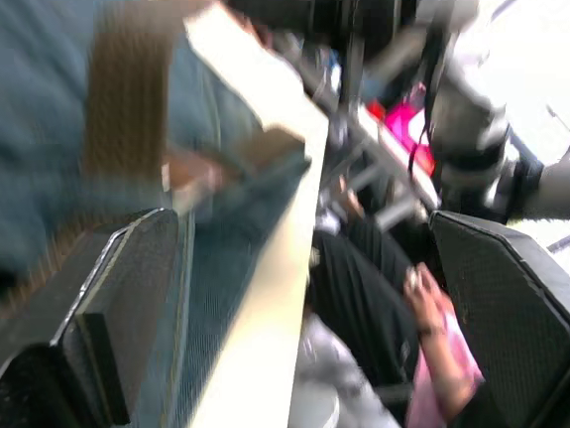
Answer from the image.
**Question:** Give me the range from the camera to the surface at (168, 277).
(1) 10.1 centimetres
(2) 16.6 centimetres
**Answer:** (1)

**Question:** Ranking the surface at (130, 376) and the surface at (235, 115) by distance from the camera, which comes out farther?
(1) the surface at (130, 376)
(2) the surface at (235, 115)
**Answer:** (2)

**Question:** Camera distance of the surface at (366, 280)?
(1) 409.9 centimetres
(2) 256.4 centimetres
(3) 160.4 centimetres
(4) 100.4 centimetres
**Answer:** (4)

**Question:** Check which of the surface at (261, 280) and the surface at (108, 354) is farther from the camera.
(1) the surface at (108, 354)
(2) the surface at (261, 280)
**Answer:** (2)

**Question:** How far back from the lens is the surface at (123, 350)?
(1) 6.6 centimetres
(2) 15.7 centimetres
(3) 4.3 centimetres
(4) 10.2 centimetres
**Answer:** (1)

